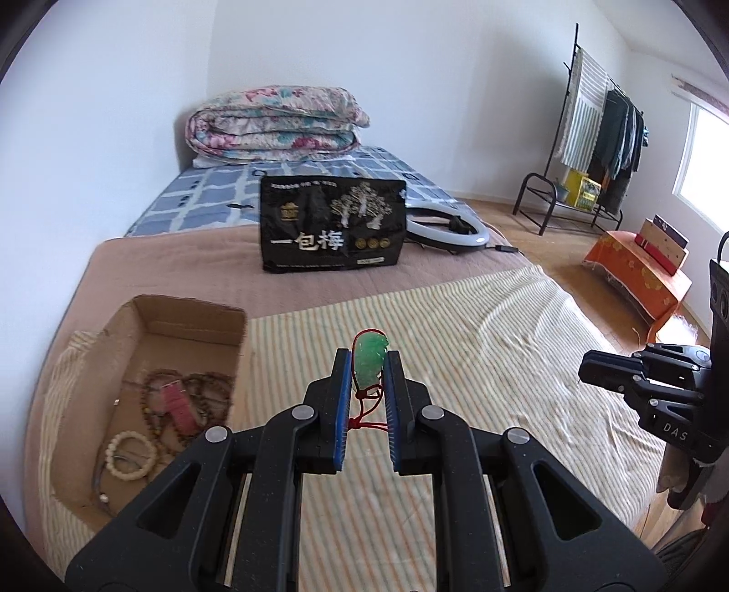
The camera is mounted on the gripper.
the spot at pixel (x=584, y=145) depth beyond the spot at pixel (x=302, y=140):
44.2 cm
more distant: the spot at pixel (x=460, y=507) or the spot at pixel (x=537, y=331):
the spot at pixel (x=537, y=331)
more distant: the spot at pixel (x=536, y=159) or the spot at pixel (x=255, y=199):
the spot at pixel (x=536, y=159)
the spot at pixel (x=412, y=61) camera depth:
128.6 cm
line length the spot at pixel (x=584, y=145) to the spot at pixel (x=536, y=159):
49.4 cm
